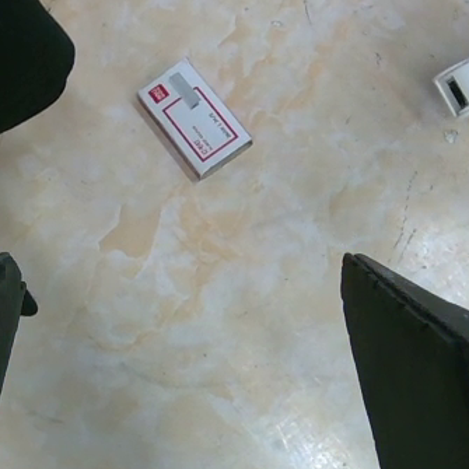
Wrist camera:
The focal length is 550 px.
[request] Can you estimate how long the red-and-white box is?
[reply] Around 0.069m
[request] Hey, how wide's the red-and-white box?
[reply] Around 0.039m
